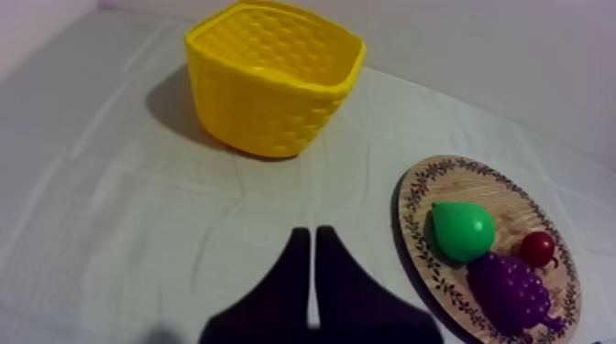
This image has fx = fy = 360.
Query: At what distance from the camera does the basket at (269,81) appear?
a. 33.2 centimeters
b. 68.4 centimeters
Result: a
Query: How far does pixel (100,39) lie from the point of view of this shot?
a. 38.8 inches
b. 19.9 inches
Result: b
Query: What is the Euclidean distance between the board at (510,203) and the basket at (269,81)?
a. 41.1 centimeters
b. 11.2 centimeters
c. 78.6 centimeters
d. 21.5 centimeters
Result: a
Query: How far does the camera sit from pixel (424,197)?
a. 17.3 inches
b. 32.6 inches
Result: a
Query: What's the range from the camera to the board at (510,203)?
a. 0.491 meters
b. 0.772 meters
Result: a
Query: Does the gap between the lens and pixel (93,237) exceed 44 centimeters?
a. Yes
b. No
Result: b
